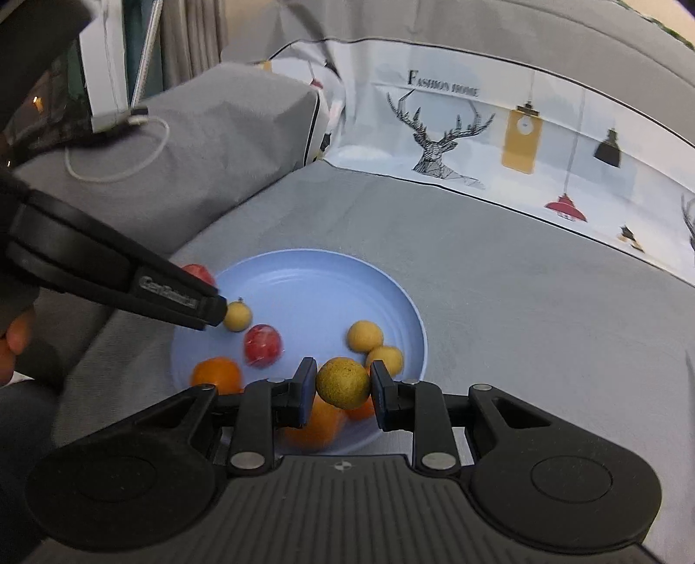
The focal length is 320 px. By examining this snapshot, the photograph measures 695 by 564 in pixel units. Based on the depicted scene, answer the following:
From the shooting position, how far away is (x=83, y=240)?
6.2cm

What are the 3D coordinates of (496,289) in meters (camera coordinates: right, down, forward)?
(0.160, -0.003, 0.315)

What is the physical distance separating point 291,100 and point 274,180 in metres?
0.11

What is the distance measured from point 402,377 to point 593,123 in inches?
21.19

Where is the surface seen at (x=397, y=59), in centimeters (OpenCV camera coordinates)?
(9.4, -41.1, 46.0)

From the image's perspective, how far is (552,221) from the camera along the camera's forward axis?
0.41 metres

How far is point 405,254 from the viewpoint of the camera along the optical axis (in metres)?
0.35

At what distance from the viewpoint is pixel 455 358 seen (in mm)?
256

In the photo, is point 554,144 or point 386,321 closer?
point 386,321

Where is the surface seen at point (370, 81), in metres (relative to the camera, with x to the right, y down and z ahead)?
(0.047, -0.380, 0.495)

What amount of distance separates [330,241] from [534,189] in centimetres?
37.2

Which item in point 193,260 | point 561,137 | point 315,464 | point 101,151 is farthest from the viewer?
point 561,137

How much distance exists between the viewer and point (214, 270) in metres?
0.31

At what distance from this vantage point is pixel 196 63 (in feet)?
2.09

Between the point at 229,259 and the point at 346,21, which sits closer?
the point at 229,259

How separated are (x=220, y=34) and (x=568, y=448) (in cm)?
111.1

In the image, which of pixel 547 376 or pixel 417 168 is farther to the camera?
pixel 417 168

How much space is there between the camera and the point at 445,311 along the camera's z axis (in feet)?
0.96

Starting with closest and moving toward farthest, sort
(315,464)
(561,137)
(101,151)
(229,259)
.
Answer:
(315,464), (101,151), (229,259), (561,137)

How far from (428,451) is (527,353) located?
0.803 ft

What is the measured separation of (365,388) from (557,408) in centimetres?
20.3

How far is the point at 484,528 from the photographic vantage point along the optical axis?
0.04m

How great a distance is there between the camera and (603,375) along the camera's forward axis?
231 millimetres
